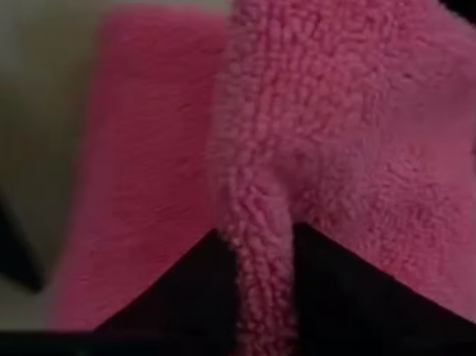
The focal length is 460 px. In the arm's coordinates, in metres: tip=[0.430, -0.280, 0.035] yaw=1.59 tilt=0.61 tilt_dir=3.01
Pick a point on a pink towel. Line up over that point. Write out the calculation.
Pink towel: pixel (339, 153)
Spot straight below the gripper: (270, 248)
Error right in the image: about 0.013 m
Error up in the image: about 0.020 m
Image right, in the arm's axes = (cos(yaw), sin(yaw)) = (cos(1.59), sin(1.59)) = (-0.019, 1.000)
Image up, in the arm's axes = (-sin(yaw), cos(yaw)) = (-1.000, -0.019)
Move = error right * image right + error up * image up = 0.013 * (-0.019, 1.000) + 0.020 * (-1.000, -0.019) = (-0.020, 0.013) m
Target = tip + move = (0.430, -0.280) + (-0.020, 0.013) = (0.410, -0.267) m
Length of the move = sqrt((-0.020)^2 + 0.013^2) = 0.024 m
Lined up to begin with (within 0.02 m)? 0.024 >= 0.02, so no
